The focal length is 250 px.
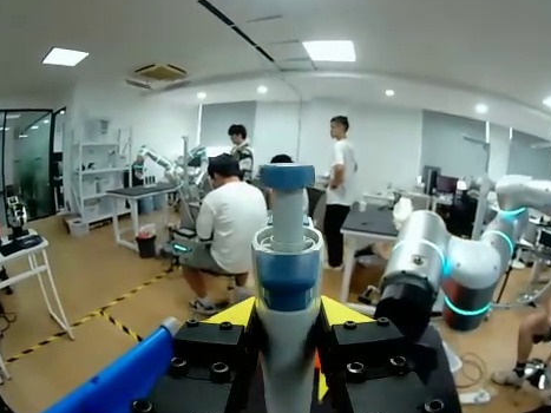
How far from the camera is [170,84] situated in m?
4.18

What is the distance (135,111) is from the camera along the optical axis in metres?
4.46

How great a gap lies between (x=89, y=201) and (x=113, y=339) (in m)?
3.23

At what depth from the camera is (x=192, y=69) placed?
3470 millimetres

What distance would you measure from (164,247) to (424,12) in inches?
146.49

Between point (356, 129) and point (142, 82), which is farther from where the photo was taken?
point (356, 129)

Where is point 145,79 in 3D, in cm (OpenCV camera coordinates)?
(-234.8, -225.8, 363.8)

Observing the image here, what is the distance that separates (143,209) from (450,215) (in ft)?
18.75

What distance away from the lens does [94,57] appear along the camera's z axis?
227.7 centimetres

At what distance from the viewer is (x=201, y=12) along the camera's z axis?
1774 mm

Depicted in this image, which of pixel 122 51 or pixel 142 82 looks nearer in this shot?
pixel 122 51

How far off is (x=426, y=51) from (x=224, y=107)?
4.88m

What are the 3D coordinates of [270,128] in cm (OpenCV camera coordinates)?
(-11.5, -179.8, 555.7)

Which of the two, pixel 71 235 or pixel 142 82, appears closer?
pixel 71 235

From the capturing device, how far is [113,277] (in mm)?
2166

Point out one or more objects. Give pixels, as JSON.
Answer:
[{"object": "pipette", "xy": [286, 254]}]

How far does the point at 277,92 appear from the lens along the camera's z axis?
469.9 cm

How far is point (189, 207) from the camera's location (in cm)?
275.2
